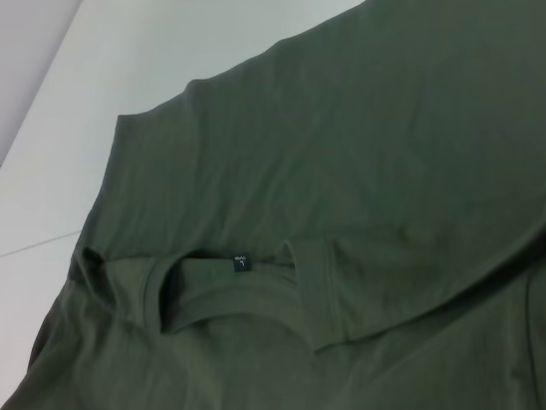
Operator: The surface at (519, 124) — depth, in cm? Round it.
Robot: 36 centimeters from the camera.
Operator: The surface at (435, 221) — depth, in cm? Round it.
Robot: 36 centimeters from the camera.
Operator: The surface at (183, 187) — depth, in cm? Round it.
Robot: 57 centimeters from the camera.
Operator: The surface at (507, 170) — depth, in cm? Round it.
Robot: 35 centimeters from the camera.
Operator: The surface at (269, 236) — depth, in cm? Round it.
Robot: 45 centimeters from the camera.
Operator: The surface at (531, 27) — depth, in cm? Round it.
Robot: 39 centimeters from the camera.
